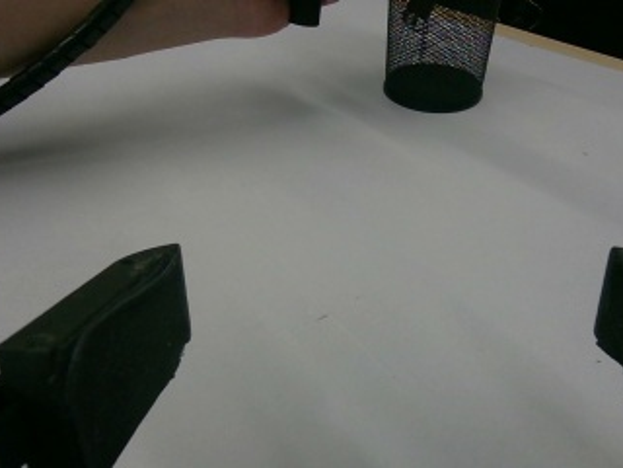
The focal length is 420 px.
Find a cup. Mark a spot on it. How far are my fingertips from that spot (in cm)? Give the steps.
Where the fingertips would meet: at (388, 266), depth ~ 11.2 cm
Cup: at (440, 30), depth ~ 29.0 cm
Forward = object depth - fingertip depth = 29.0 - 11.2 = 17.8 cm
Right of the fingertips ~ 5.1 cm
Down from the fingertips ~ -14.9 cm
Total distance = sqrt(forward**2 + right**2 + down**2) = sqrt(17.8**2 + 5.1**2 + (-14.9)**2) = 23.8 cm
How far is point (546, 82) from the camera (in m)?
0.371
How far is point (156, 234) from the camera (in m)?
0.230
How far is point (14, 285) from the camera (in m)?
0.203
